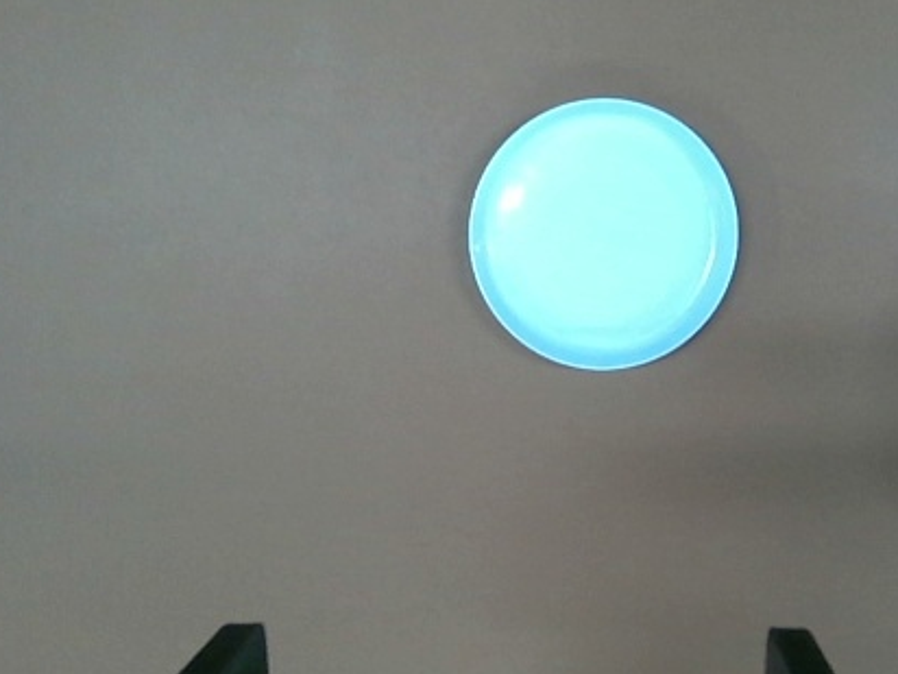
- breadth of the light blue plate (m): 0.186
